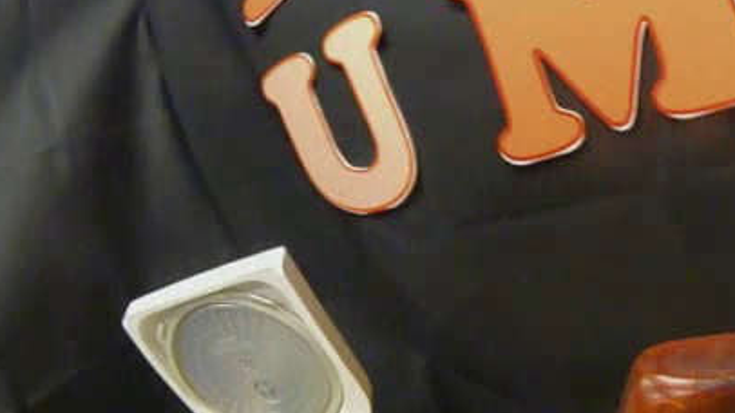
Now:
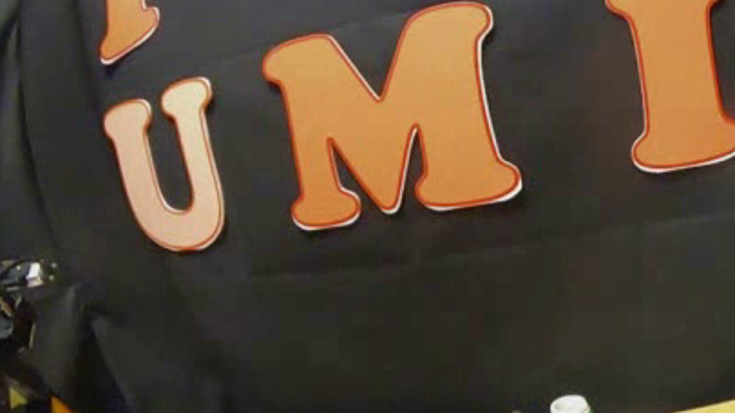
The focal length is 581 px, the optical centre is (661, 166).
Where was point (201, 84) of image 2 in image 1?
[368, 19]
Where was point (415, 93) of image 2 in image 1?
out of view
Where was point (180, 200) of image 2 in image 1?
[361, 155]
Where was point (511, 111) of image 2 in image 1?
out of view
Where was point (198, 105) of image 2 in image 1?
[367, 44]
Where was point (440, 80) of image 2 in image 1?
out of view
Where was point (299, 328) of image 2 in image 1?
[519, 280]
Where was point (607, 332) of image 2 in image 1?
out of view
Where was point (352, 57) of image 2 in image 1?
out of view
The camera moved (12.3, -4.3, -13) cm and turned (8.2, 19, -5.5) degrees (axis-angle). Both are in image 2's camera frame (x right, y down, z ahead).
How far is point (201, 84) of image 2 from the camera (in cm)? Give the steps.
In image 1: (368, 19)
Lens distortion: too large to triangulate
Depth ≈ 70.9 cm
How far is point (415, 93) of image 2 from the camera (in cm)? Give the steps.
In image 1: out of view, so can't triangulate
Depth ≈ 74.5 cm
